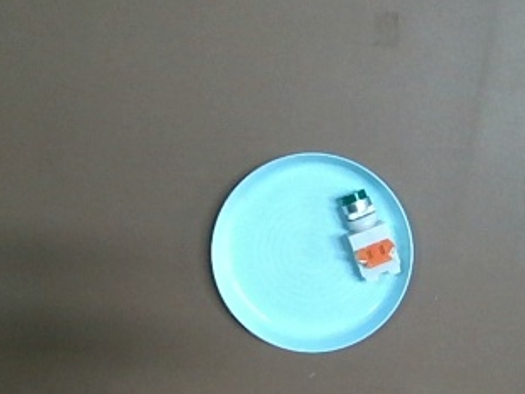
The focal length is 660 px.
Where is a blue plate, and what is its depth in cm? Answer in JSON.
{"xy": [286, 273], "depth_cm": 61.3}
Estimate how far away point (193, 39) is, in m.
0.592
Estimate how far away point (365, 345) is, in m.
0.625
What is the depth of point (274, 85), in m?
0.596
